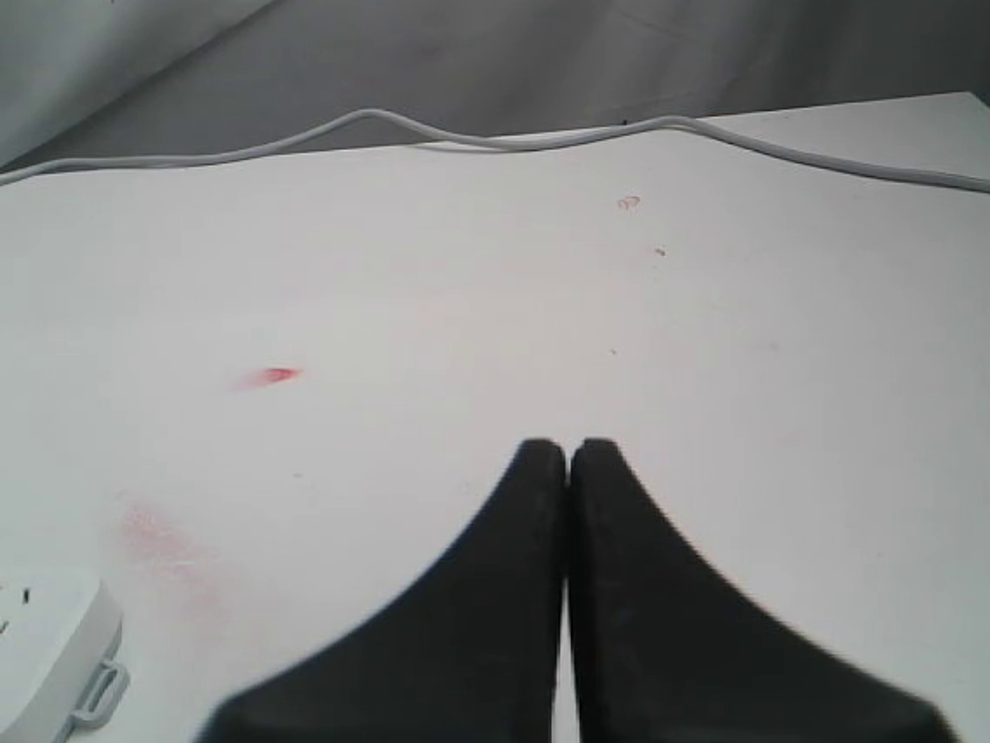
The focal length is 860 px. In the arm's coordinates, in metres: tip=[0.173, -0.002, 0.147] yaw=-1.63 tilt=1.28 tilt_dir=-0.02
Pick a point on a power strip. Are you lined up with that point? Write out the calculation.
Power strip: pixel (63, 684)
Spot straight below the gripper: below the image
Gap right in the image ~ -0.177 m
Gap up in the image ~ 0.074 m
Image right, in the arm's axes = (cos(yaw), sin(yaw)) = (cos(-1.63), sin(-1.63)) = (-0.059, -0.998)
Image up, in the arm's axes = (-sin(yaw), cos(yaw)) = (0.998, -0.059)
Move = gap right * image right + gap up * image up = -0.177 * (-0.059, -0.998) + 0.074 * (0.998, -0.059) = (0.084, 0.172) m
Goal = tip + move = (0.173, -0.002) + (0.084, 0.172) = (0.257, 0.170) m
Distance to move = sqrt(0.084**2 + 0.172**2) = 0.191 m
Lined up (within 0.02 m)? 0.191 >= 0.02, so no
